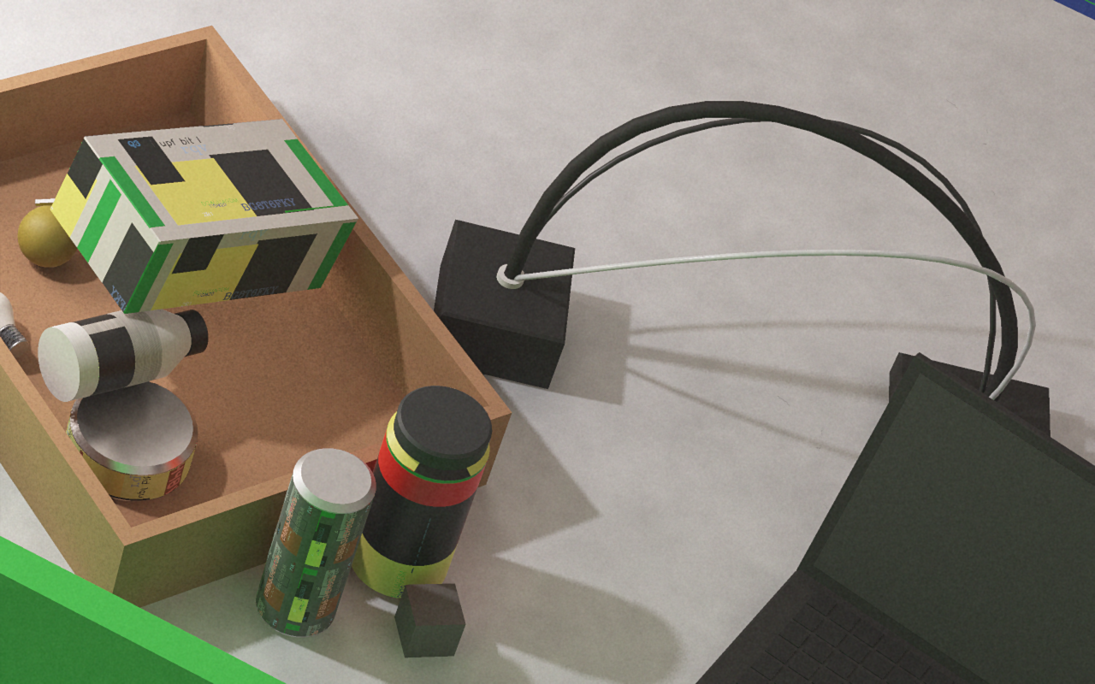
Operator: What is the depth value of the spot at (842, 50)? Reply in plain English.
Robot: Relative to the camera, the spot at (842, 50) sits at a depth of 2.86 m.
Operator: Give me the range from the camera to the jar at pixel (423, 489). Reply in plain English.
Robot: In this image, the depth of the jar at pixel (423, 489) is roughly 2.27 m.
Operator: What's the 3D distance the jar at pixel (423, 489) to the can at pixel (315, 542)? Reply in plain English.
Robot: Measured in 3D, the distance from the jar at pixel (423, 489) to the can at pixel (315, 542) is 0.08 m.
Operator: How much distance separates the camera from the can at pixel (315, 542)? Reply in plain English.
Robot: From the lens, the can at pixel (315, 542) is about 2.24 m away.
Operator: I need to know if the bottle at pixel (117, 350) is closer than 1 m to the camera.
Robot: Nope.
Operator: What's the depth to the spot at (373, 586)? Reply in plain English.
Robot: The distance between the lens and the spot at (373, 586) is 2.34 m.
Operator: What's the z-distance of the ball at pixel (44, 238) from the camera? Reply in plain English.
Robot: The camera sees the ball at pixel (44, 238) at a depth of 2.44 m.
